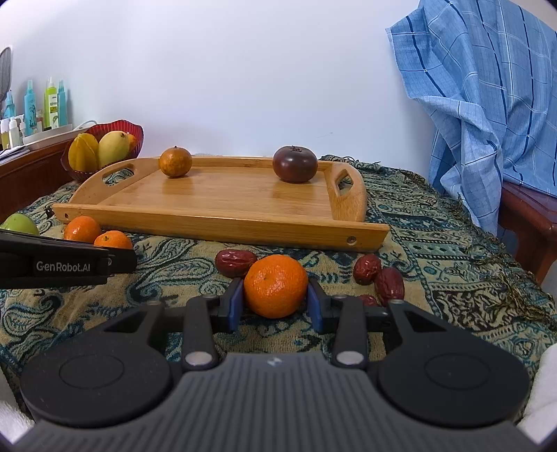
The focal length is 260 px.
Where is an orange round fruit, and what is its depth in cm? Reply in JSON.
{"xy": [275, 283], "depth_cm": 12.7}
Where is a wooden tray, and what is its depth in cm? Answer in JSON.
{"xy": [235, 200], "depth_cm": 29.8}
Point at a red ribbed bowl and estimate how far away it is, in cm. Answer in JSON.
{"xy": [103, 129], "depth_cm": 55.5}
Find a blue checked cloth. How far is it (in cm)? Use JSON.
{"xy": [484, 116], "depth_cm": 35.8}
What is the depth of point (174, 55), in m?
0.585
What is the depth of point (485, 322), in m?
0.134
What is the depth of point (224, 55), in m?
0.582
